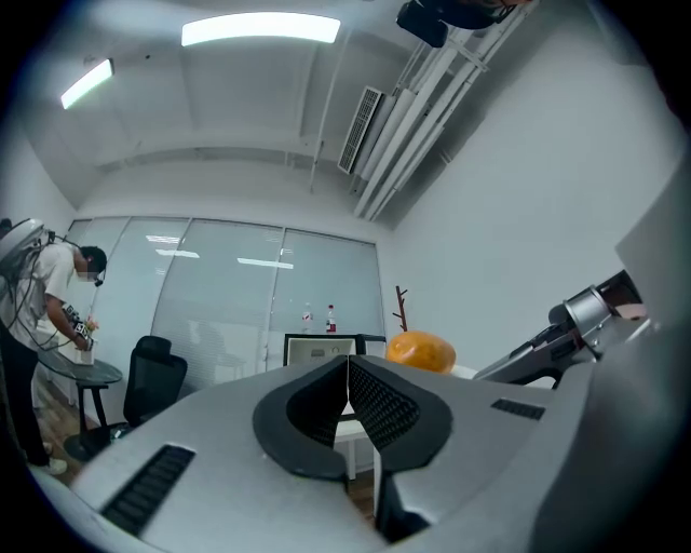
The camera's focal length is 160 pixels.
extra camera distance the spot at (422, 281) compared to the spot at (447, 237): 0.25 m
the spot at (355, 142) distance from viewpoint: 1.31 m
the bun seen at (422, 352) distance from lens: 0.16 m
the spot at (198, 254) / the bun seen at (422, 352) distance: 1.89 m
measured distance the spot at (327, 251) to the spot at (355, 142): 1.14 m
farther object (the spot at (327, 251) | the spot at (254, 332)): the spot at (327, 251)
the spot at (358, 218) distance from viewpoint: 2.03 m
